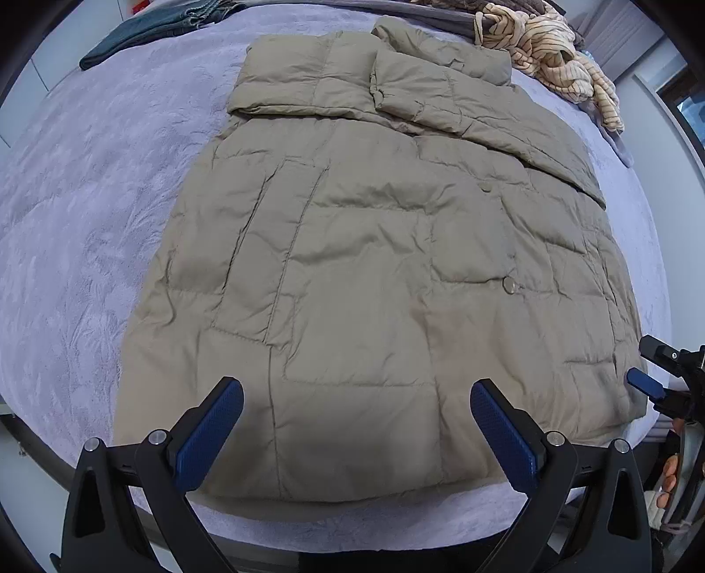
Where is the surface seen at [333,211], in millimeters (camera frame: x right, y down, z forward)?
(-15, -66, 196)

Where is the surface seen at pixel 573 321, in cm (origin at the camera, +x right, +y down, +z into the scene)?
(20.6, 2.0, 19.5)

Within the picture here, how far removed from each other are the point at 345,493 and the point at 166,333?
150 mm

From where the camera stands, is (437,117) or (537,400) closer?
(537,400)

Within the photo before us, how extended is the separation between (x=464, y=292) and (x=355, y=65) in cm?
28.4

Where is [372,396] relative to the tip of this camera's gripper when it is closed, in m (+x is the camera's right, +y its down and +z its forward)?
(0.012, 0.023, 0.028)

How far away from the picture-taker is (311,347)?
16.7 cm

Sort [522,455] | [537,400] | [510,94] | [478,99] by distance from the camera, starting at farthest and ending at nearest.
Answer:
[510,94], [478,99], [537,400], [522,455]

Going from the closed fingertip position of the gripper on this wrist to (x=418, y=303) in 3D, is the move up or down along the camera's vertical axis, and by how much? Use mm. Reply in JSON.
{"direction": "up", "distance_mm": 33}

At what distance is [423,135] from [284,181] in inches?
5.89

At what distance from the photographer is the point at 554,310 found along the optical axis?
0.197 meters

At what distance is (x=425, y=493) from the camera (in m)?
0.150

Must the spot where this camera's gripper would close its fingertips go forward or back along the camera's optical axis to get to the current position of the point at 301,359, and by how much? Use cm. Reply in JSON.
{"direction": "forward", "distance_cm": 3.2}

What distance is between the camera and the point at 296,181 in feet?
0.650

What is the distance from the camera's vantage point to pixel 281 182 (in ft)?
0.642

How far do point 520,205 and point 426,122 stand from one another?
5.06 inches

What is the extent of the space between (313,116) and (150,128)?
0.659 feet

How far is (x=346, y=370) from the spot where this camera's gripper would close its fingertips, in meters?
0.034

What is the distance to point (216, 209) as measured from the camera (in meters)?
0.178

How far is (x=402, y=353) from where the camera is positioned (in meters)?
0.171

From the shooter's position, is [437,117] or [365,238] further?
[437,117]

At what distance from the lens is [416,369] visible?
0.168 metres

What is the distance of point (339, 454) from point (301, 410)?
0.034m

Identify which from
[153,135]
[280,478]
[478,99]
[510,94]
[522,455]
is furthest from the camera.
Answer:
[510,94]

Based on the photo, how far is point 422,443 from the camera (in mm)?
145

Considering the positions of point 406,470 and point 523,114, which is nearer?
point 406,470

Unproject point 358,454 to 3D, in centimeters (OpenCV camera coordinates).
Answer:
(0.2, 8.8, 13.9)
